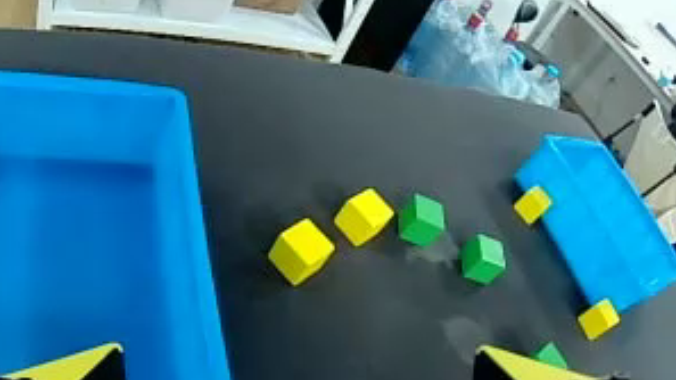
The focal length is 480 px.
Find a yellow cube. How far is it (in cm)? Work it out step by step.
Location: (303, 249)
Opposite edges: (280, 271), (320, 231)
Size in pixels = √((320 - 280)² + (271 - 231)²) = 57 px
Real size ≈ 4.0 cm
Depth = focal length · real size / size in pixels = 480 · 4.0 / 57 = 33.7 cm
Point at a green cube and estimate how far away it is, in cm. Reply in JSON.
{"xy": [485, 265], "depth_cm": 40.1}
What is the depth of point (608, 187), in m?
0.579
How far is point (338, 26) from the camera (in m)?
1.977
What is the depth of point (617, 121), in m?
2.592
